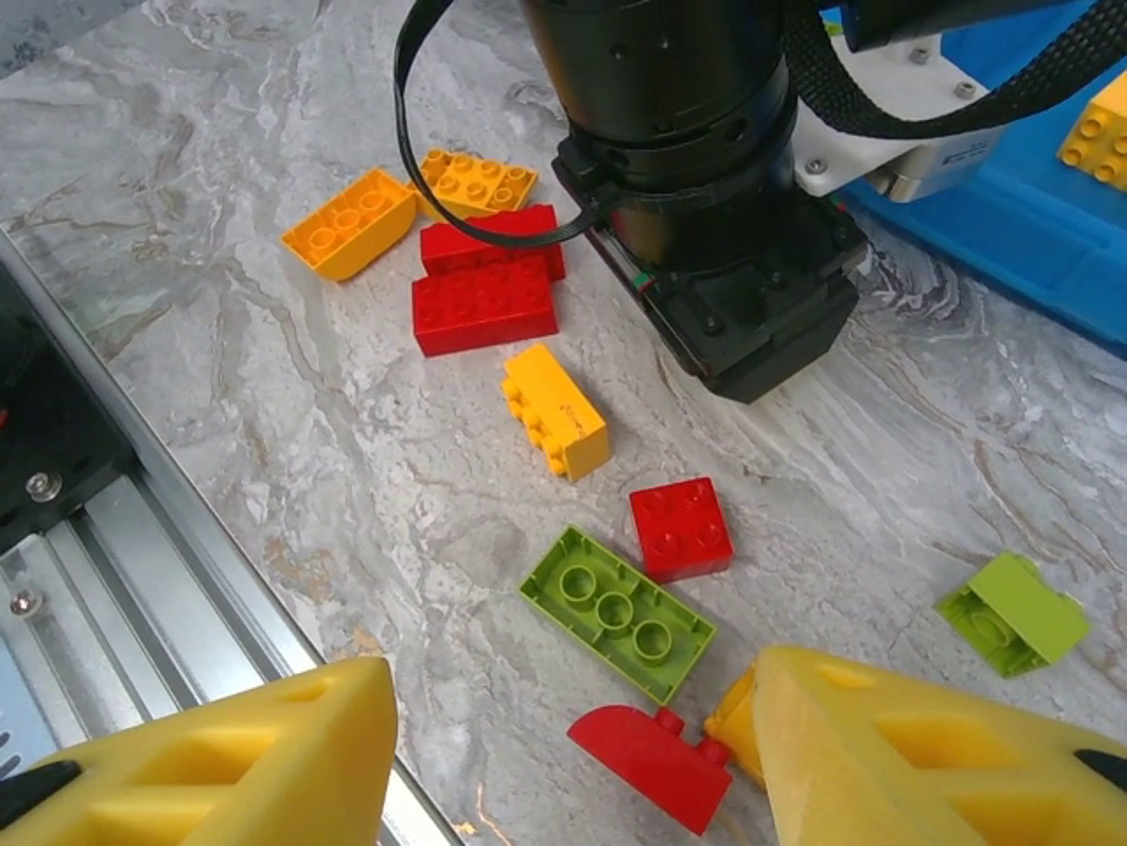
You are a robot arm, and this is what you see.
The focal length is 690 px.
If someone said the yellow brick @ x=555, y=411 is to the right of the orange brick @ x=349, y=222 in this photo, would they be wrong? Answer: no
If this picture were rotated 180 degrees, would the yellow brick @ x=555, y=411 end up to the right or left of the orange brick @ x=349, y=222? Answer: left
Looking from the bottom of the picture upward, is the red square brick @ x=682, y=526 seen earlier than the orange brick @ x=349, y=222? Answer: yes
